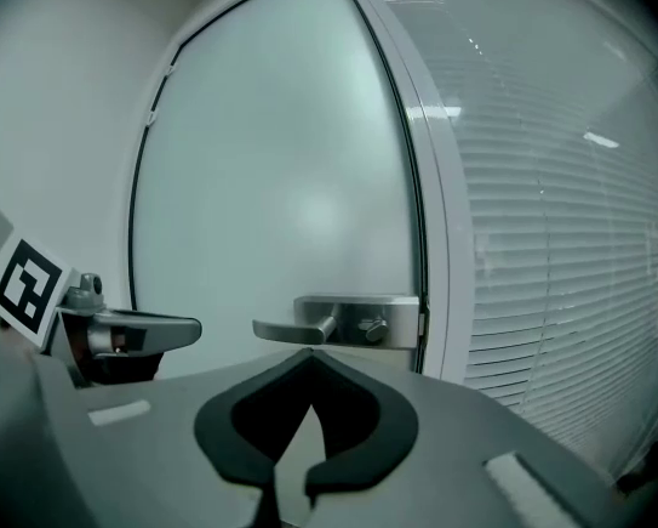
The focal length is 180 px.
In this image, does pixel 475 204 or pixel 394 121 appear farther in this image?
pixel 394 121

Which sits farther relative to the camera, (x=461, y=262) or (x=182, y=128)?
(x=182, y=128)

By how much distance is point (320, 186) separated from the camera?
0.250 meters

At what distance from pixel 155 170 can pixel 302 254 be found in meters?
0.582

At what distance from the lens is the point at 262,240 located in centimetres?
28.2

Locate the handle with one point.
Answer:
(333, 321)

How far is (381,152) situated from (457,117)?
0.108 m

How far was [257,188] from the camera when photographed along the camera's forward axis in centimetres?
28.3

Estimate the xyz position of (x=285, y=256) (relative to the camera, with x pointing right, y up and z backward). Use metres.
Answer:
(-0.066, 0.011, -0.270)

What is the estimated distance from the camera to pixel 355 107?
228 mm

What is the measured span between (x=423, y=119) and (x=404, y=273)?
0.192 meters

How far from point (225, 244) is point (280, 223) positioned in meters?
0.123

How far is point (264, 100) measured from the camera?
27.7cm

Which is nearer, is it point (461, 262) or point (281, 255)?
point (461, 262)

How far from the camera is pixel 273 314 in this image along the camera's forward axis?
0.279 m

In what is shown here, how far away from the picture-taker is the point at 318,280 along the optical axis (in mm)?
255

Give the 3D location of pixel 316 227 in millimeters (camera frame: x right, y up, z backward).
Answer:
(-17, 51, -254)

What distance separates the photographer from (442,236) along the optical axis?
0.179 m
